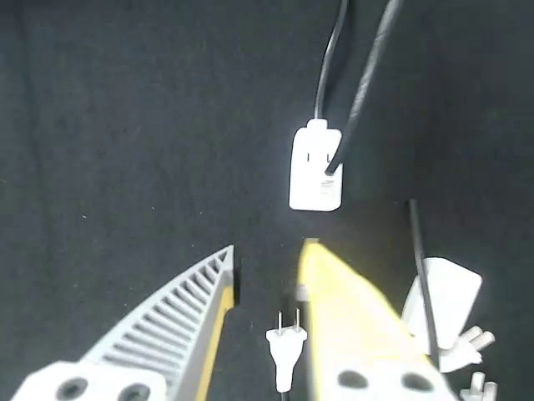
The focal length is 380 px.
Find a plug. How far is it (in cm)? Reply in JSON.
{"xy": [286, 340], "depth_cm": 23.3}
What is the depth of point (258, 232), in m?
0.246
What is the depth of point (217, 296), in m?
0.106
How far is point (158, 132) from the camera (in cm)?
24.7
